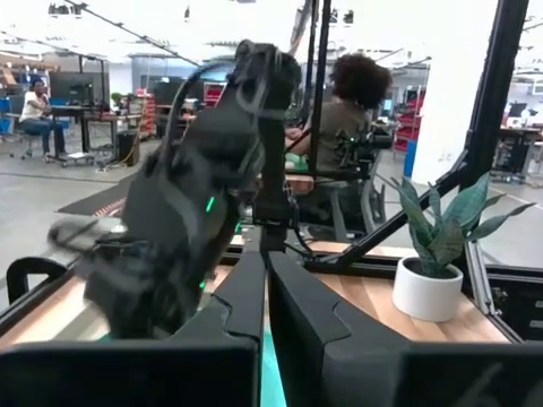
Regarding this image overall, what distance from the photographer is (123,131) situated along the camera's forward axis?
5471mm

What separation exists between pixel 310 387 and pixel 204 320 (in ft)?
0.07

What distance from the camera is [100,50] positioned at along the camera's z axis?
521.5cm

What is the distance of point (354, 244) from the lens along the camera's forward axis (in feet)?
2.51

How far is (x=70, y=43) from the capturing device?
5.16 m

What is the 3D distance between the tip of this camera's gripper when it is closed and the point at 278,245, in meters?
0.65

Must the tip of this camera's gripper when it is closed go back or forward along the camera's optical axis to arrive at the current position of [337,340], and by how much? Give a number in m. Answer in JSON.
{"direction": "back", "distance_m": 0.051}

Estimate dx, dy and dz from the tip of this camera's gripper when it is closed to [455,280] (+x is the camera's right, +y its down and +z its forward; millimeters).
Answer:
(289, 103, 493)

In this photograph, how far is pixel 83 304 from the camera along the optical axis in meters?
0.55

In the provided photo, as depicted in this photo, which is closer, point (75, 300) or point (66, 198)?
point (75, 300)

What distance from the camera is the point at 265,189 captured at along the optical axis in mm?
700

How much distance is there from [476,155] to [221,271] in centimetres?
52.0

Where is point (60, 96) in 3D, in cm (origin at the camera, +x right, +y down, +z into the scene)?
(-319.6, -162.0, 527.3)

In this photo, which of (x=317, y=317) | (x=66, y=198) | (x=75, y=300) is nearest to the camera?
(x=317, y=317)

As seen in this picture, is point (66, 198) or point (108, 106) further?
point (108, 106)

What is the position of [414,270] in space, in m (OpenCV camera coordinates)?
(0.249, 0.118, 0.662)

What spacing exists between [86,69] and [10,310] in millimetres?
5784

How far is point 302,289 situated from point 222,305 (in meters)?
0.02

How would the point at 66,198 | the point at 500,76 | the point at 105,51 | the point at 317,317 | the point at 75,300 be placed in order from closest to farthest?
the point at 317,317
the point at 75,300
the point at 500,76
the point at 66,198
the point at 105,51

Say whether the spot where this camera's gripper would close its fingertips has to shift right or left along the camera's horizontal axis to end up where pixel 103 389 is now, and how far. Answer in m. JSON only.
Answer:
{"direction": "left", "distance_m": 0.017}

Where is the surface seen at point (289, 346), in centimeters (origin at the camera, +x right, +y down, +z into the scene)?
(0.4, 3.0, 7.8)

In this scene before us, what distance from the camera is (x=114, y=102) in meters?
5.42

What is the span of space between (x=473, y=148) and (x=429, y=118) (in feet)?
14.08

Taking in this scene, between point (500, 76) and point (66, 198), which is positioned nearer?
point (500, 76)

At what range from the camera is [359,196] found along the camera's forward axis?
6.048ft

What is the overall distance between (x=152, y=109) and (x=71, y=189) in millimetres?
1790

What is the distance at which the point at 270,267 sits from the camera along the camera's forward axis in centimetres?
9.2
